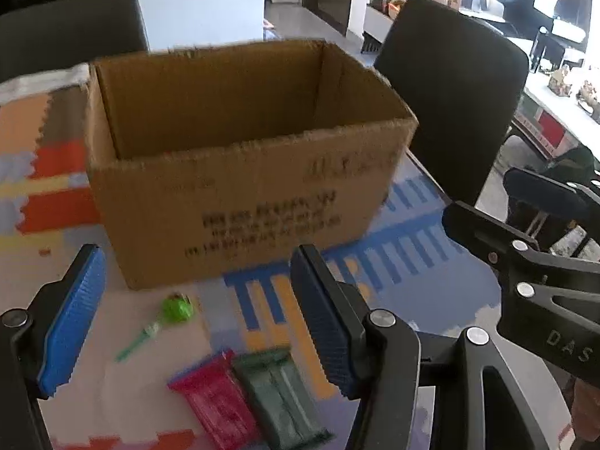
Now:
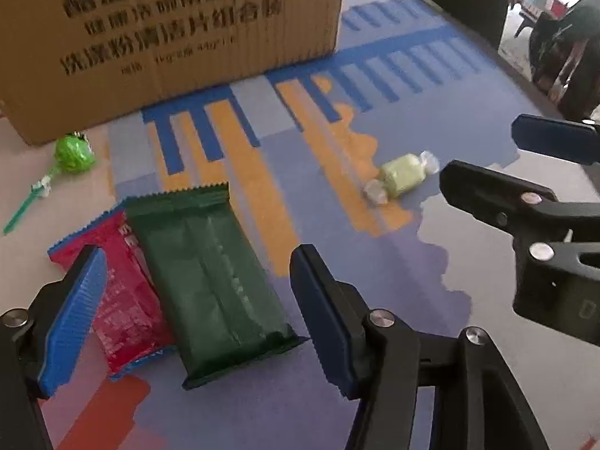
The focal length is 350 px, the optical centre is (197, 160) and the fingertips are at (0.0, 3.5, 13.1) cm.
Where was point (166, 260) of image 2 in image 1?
[262, 394]
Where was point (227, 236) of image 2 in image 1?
[293, 380]
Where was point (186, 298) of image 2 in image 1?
[275, 416]
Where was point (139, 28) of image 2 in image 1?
[246, 235]
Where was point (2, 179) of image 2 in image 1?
[105, 311]
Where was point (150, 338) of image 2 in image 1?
[247, 438]
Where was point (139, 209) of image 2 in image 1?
[240, 361]
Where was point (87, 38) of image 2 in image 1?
[209, 238]
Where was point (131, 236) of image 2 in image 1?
[233, 377]
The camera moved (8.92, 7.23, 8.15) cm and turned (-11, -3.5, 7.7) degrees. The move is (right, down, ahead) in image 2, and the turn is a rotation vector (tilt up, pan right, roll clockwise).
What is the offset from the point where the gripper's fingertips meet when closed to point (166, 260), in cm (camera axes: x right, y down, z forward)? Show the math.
In image 1: (262, 394)
Lens distortion: too large to triangulate
Depth ≈ 14.2 cm
Right of the camera = (x - centre x) × depth / focal length = (166 - 197) × 14.2 / 350 = -1.3 cm
Down from the camera = (y - centre y) × depth / focal length = (260 - 160) × 14.2 / 350 = 4.1 cm
Offset = (right, down, depth) - fingertips = (-1.3, 4.1, 14.2) - (0.0, 3.5, 13.1) = (-1.3, 0.6, 1.1) cm
If I closed now, would that point be between the fingertips? maybe
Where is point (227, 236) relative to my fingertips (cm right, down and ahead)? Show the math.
In image 1: (293, 380)
Lens distortion: too large to triangulate
Depth ≈ 15.5 cm
Right of the camera = (x - centre x) × depth / focal length = (227 - 197) × 15.5 / 350 = 1.3 cm
Down from the camera = (y - centre y) × depth / focal length = (236 - 160) × 15.5 / 350 = 3.4 cm
Offset = (right, down, depth) - fingertips = (1.3, 3.4, 15.5) - (0.0, 3.5, 13.1) = (1.3, -0.1, 2.4) cm
If I closed now, would that point be between the fingertips? no
